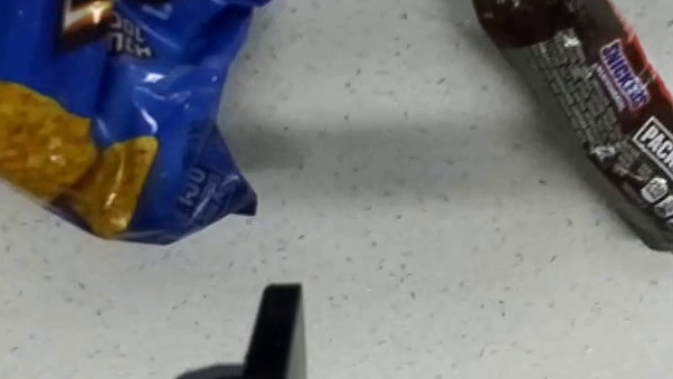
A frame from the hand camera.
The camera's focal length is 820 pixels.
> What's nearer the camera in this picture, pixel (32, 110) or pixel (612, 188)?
pixel (32, 110)
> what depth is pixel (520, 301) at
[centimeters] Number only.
32.6
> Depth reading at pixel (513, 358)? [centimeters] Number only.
34.1
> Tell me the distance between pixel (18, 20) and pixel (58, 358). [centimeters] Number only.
19.6
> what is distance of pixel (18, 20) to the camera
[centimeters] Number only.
19.4
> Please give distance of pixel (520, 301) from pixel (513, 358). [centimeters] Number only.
3.1
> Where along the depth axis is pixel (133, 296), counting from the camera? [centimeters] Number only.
33.1
